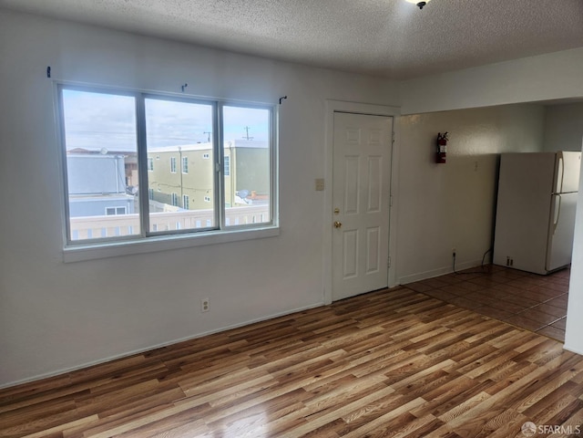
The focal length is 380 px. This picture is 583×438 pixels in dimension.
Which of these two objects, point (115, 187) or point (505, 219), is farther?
point (505, 219)

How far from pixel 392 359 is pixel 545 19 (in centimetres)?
249

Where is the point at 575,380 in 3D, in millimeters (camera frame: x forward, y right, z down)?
(2623, 1938, 1098)

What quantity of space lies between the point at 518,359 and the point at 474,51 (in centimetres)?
241

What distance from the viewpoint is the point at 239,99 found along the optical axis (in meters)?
3.23

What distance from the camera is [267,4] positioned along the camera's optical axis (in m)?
2.17

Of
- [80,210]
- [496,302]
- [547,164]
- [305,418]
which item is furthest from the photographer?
[547,164]

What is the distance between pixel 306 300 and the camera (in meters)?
3.88

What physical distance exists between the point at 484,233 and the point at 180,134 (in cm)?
454

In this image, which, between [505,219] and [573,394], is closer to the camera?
[573,394]

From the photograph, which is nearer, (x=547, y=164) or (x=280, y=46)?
(x=280, y=46)

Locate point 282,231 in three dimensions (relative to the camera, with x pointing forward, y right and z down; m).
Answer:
(3.61, -0.08, 0.12)

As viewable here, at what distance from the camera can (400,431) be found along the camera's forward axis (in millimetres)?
2133

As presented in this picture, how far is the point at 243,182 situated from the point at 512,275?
154 inches

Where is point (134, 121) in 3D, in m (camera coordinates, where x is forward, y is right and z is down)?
(2.86, -1.17, -0.72)

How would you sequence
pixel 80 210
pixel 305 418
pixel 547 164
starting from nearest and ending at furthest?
pixel 305 418 < pixel 80 210 < pixel 547 164

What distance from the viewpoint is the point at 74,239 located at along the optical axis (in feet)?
8.87

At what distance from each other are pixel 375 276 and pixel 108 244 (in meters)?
2.87

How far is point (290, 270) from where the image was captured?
3719mm

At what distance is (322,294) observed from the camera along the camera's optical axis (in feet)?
13.1

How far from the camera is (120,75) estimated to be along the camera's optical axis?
271 cm

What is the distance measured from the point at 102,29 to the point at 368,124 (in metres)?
2.59

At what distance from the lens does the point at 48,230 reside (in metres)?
2.55
